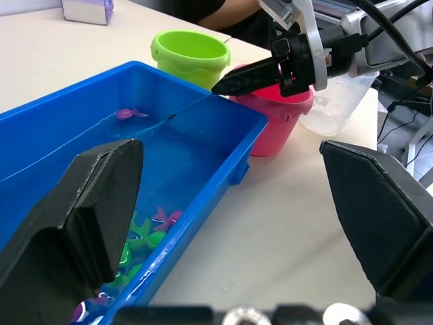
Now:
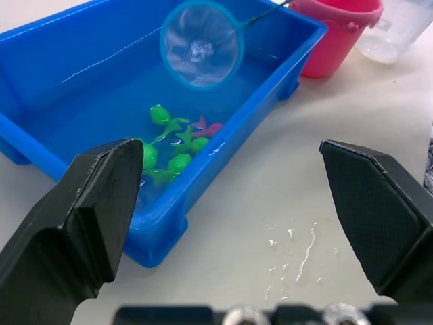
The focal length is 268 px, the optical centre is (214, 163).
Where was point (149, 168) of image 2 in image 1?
hidden
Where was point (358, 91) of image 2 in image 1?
[306, 168]
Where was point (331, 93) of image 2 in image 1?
[280, 171]
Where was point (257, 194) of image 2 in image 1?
hidden
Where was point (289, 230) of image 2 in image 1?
out of view
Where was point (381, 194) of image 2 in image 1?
on the gripper
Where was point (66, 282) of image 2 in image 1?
on the gripper
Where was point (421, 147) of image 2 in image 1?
hidden
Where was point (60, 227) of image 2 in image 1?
on the gripper
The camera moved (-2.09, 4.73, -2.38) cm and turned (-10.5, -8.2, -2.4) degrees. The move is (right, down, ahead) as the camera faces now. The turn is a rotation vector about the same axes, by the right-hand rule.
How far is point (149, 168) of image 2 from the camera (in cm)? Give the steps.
Same point in image 1: hidden, so can't triangulate
Depth by eye ≈ 22.0 cm
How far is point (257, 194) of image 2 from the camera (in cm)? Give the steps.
Same point in image 1: hidden, so can't triangulate
Depth by eye ≈ 23.4 cm
